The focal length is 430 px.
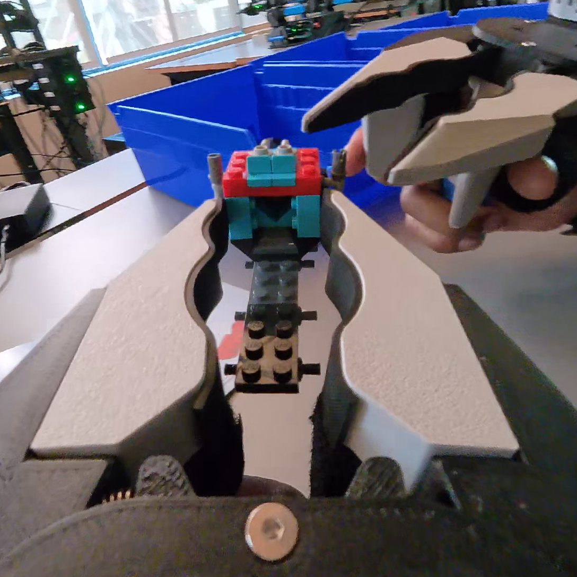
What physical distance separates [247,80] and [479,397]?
578mm

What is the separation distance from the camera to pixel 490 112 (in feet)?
0.475

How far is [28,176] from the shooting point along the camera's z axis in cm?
200.4

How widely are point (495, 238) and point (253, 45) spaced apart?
278.9 centimetres

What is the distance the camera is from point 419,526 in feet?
0.180

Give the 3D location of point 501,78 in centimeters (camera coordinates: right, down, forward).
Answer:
(10.3, -10.4, 20.1)

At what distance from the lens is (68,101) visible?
1.267m

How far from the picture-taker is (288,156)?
0.132 m

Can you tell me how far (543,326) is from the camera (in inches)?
9.74

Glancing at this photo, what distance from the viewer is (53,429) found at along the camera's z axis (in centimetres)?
6.7

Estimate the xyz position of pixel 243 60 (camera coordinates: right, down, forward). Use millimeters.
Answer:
(-241, -1221, 2112)

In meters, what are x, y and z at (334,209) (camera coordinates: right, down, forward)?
(0.013, -0.024, 0.121)

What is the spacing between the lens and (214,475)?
0.636 feet

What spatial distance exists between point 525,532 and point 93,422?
0.062 meters

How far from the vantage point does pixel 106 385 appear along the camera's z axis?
0.073m
